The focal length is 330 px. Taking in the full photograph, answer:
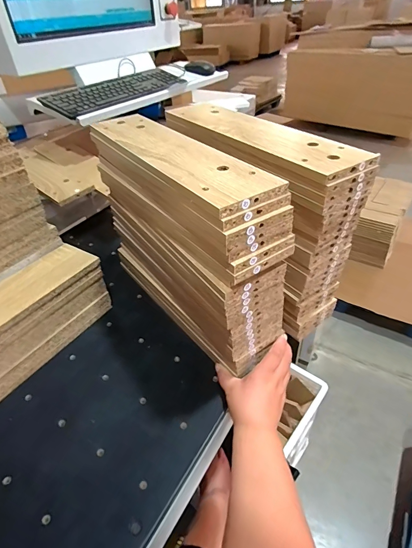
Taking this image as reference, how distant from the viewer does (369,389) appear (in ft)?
4.676

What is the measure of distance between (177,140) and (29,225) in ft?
0.951

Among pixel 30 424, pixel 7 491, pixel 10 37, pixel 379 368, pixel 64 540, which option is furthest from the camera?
pixel 379 368

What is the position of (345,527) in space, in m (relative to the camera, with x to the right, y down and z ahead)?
(0.468, 0.851, 1.116)

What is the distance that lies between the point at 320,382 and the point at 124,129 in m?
0.929

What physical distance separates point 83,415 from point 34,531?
133 mm

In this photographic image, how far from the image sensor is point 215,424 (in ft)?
1.482

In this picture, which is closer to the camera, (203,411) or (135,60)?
(203,411)

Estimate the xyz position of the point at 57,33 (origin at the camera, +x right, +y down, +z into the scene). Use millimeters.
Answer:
(-401, -653, 899)

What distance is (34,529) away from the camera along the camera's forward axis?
1.218 ft

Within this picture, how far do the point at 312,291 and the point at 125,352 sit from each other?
0.314 meters

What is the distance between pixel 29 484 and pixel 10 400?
0.134m

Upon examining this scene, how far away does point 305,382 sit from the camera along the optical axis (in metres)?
1.094

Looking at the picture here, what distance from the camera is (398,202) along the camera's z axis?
180.5 cm

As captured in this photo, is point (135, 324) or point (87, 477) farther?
point (135, 324)

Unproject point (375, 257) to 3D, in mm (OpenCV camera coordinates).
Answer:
(875, -88, 1704)

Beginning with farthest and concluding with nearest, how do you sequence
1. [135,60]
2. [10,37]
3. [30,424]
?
[135,60]
[10,37]
[30,424]

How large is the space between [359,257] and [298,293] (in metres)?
1.401

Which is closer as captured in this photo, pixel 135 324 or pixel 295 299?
pixel 295 299

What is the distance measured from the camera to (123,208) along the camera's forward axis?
609 millimetres

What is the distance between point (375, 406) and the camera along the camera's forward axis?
4.554 ft

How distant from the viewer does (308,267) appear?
0.445 metres

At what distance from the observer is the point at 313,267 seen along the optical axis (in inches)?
17.68
